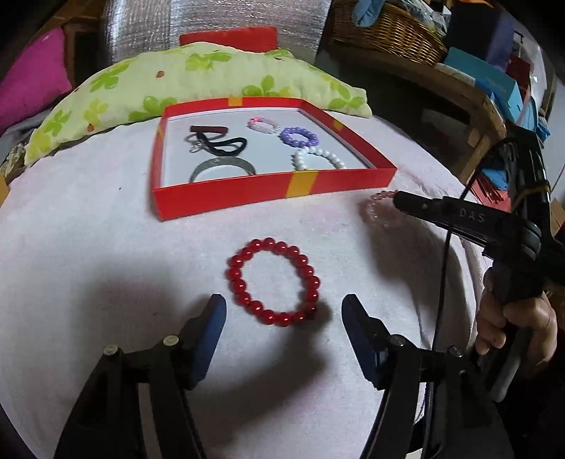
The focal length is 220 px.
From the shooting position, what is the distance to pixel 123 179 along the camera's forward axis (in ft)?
0.617

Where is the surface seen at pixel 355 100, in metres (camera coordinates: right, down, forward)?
(0.191, -0.370, 0.454)

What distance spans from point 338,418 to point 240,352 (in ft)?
0.243

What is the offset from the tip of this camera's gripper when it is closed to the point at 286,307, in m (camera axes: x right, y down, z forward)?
(0.003, 0.007, 0.005)

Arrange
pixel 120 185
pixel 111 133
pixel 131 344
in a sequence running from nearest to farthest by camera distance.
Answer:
pixel 131 344, pixel 120 185, pixel 111 133

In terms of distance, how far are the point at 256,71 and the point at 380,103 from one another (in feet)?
2.893

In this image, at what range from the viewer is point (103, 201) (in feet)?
0.535

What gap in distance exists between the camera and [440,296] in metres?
0.158

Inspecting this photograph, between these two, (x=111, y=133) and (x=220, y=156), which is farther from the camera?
(x=111, y=133)

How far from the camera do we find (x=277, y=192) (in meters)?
0.187

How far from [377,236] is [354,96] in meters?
0.469

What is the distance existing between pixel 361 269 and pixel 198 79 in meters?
0.431

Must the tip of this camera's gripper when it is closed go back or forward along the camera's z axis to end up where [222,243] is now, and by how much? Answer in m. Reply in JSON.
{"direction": "forward", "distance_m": 0.027}

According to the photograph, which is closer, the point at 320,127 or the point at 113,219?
the point at 113,219

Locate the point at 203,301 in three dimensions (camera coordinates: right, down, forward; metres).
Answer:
(-0.050, 0.038, 0.128)

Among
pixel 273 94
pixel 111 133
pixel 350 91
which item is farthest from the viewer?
pixel 350 91

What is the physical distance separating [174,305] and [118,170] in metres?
0.198

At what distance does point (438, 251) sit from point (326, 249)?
13.7cm

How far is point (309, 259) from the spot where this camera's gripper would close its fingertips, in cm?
4.3

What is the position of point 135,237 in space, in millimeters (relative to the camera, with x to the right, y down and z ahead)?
(-119, -4, 147)

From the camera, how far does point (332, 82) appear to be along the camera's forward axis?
42.0 centimetres

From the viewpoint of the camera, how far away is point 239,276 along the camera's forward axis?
14.0 cm

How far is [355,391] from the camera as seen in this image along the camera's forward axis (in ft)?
0.350

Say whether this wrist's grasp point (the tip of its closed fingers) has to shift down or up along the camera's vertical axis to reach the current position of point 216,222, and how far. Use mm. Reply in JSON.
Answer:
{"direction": "up", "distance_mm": 51}

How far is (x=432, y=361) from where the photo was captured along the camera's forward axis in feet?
0.204

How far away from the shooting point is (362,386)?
0.357 feet
